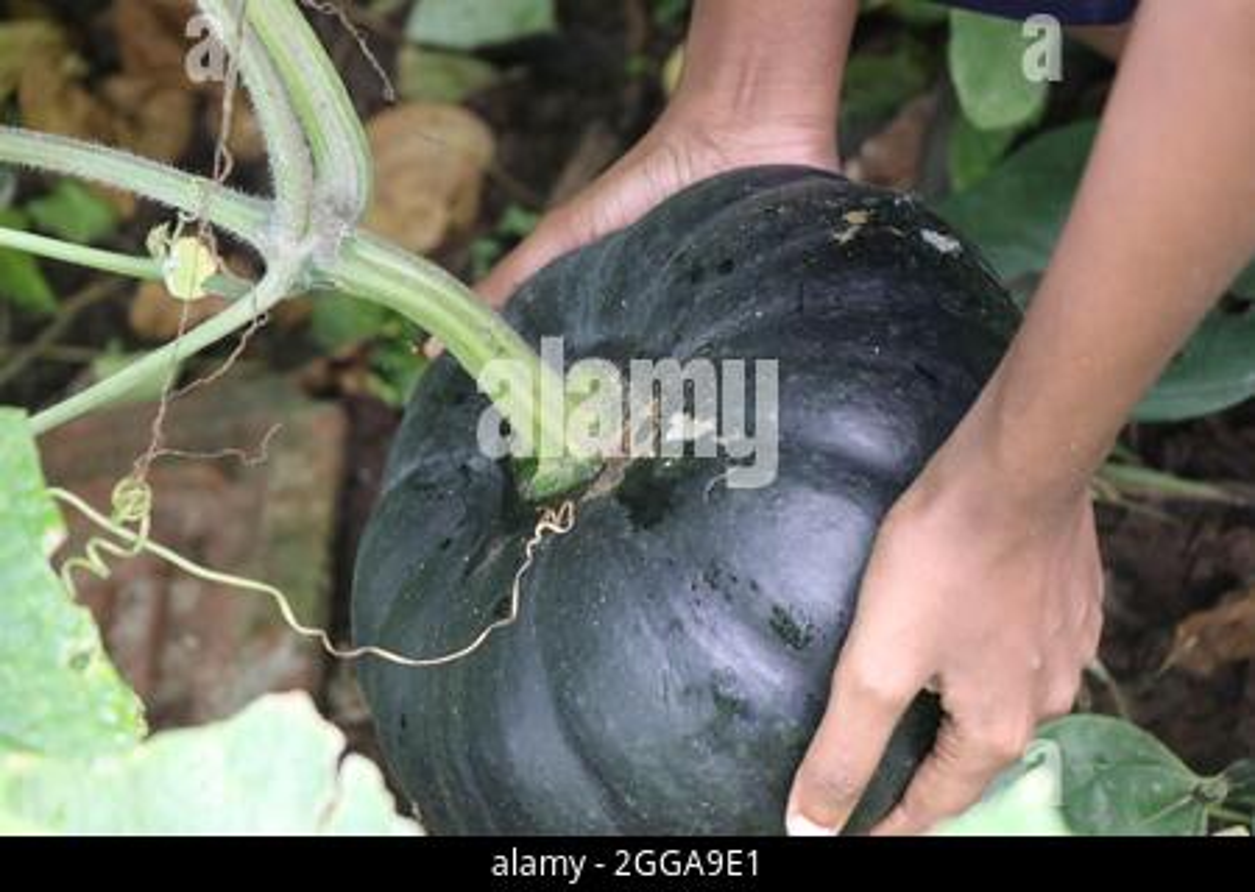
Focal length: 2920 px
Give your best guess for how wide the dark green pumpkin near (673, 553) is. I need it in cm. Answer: 27.4 centimeters.
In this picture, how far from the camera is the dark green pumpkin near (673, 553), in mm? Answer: 1003 millimeters.
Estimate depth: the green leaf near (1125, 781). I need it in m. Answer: 1.141 meters.
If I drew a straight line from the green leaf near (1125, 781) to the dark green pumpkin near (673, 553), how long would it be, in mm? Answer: 245 millimeters.
